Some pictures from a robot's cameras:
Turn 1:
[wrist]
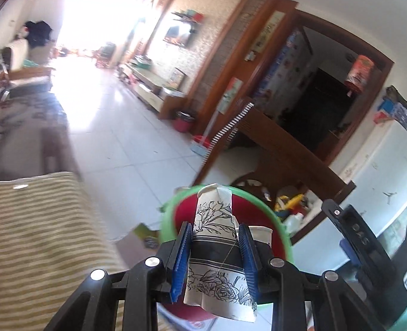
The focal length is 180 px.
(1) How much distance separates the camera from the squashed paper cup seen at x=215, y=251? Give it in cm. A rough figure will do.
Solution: Roughly 10 centimetres
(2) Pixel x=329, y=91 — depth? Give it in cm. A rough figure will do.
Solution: Roughly 279 centimetres
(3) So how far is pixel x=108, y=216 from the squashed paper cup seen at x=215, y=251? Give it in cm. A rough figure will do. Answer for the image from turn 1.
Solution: Roughly 115 centimetres
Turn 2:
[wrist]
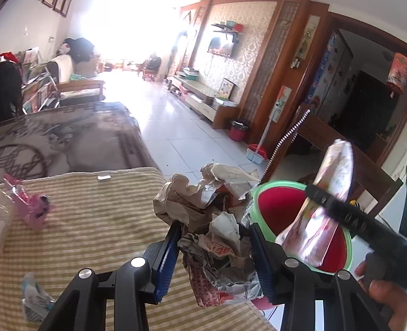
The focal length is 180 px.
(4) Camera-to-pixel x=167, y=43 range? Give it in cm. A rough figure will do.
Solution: Roughly 408 centimetres
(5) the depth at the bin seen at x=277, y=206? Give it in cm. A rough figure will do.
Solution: Roughly 40 centimetres
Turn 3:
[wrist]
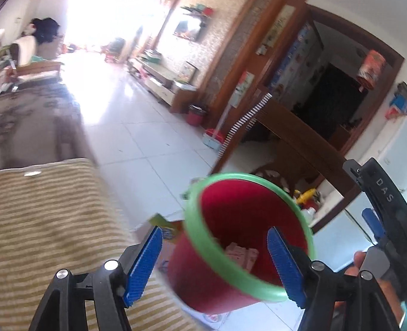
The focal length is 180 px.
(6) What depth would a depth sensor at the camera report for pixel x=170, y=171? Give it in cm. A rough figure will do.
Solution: Roughly 154 centimetres
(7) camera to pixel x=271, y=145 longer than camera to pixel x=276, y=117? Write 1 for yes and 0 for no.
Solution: 1
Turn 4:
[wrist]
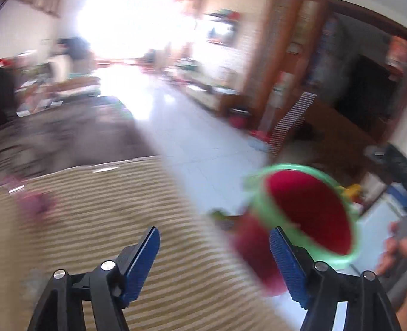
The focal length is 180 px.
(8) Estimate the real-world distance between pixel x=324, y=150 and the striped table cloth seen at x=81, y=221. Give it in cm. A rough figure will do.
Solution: Roughly 64 centimetres
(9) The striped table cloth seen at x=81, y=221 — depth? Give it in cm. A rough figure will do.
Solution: Roughly 23 centimetres
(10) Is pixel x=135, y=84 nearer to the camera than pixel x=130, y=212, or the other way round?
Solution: Pixel x=130, y=212
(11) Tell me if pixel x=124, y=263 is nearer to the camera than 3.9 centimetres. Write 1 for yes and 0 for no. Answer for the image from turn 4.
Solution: 0
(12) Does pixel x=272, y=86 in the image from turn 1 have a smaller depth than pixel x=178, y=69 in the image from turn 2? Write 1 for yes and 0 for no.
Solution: 1
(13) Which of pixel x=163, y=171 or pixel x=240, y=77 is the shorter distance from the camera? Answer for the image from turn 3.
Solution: Pixel x=163, y=171
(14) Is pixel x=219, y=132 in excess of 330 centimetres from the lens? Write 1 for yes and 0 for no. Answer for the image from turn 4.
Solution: 0
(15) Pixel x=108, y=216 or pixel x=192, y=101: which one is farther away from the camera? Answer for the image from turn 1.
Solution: Pixel x=192, y=101
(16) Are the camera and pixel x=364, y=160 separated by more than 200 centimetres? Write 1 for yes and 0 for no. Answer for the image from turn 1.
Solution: 0
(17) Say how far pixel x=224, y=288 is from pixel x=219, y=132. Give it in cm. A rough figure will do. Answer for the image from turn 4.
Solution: Roughly 209 centimetres
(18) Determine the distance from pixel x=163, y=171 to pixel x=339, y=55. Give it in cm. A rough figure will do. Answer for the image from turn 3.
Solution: Roughly 379 centimetres
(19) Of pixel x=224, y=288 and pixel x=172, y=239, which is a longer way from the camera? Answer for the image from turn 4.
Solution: Pixel x=172, y=239
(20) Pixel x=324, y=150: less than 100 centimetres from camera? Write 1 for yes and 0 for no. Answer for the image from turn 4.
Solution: 1
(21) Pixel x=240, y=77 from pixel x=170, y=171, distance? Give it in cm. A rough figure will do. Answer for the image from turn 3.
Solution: Roughly 146 centimetres
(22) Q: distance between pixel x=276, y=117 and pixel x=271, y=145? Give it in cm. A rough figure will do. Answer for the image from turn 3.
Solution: Roughly 258 centimetres
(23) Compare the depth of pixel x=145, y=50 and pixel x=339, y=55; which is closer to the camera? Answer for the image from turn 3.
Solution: Pixel x=339, y=55
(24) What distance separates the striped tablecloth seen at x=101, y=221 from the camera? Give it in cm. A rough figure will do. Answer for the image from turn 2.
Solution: Roughly 24 centimetres
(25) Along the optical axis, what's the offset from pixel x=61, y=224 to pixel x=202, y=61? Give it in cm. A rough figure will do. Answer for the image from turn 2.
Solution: Roughly 311 centimetres
